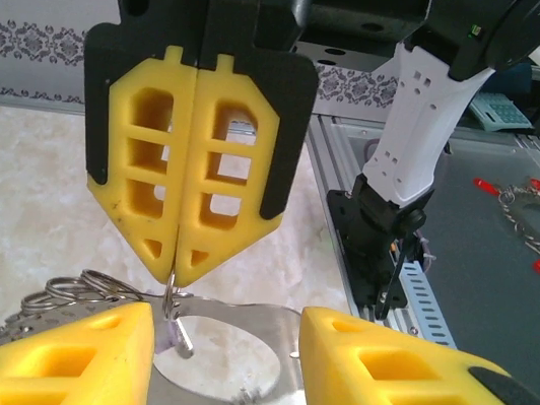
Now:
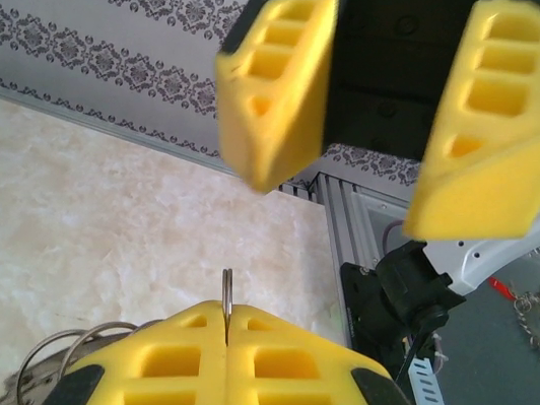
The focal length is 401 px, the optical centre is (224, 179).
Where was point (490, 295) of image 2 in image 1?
[476, 194]
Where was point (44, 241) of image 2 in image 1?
[47, 222]
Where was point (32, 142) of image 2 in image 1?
[19, 137]
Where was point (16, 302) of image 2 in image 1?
[33, 278]
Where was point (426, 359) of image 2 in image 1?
[416, 262]
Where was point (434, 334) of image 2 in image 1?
[421, 238]
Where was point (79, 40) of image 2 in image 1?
[40, 31]
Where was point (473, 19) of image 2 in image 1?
moved
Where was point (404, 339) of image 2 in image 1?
[393, 248]
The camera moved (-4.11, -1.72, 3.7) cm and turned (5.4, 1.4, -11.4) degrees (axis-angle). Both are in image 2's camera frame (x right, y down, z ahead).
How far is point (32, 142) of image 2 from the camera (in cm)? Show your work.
In image 1: (19, 137)
Lens distortion: small
With the camera's turn undone = (19, 137) rotated by (-5.4, -1.4, 11.4) degrees = (17, 134)
Parallax in x = 17 - 32 = -15 px
Pixels from centre = 17 - 224 = -207 px
Depth = (focal length * move right - pixels from centre * move ahead) / parallax = (401 * (-4.11) - (-207) * 3.7) / (-15) = (-1648.11 - (-765.9)) / (-15) = -882.21 / (-15) = 58.8 cm
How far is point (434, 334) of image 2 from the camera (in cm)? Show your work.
In image 1: (421, 238)
Lens distortion: small
With the camera's turn undone = (421, 238) rotated by (-5.4, -1.4, 11.4) degrees = (394, 314)
Parallax in x = 394 - 434 = -40 px
Pixels from centre = 394 - 224 = 170 px
Depth = (focal length * move right - pixels from centre * move ahead) / parallax = (401 * (-4.11) - 170 * 3.7) / (-40) = (-1648.11 - 629) / (-40) = -2277.11 / (-40) = 56.9 cm
